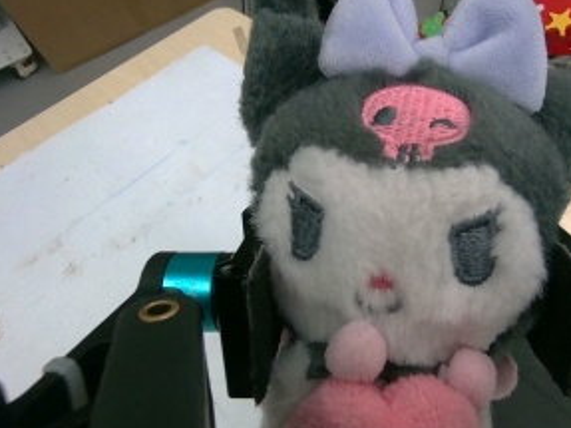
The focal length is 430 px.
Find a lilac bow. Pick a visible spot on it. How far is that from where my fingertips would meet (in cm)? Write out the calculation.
Where the fingertips would meet: pixel (383, 237), depth: about 11.2 cm
Lilac bow: pixel (488, 46), depth: about 6.8 cm
Ahead = object depth - fingertip depth = 6.8 - 11.2 = -4.4 cm
Right of the fingertips: about 1.3 cm
Down from the fingertips: about -3.3 cm
Distance = sqrt(ahead^2 + right^2 + down^2) = sqrt((-4.4)^2 + 1.3^2 + (-3.3)^2) = 5.7 cm
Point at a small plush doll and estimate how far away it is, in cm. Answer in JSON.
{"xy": [424, 138], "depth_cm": 6.1}
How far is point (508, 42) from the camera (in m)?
0.068
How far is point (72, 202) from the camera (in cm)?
41.2
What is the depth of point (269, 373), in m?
0.077
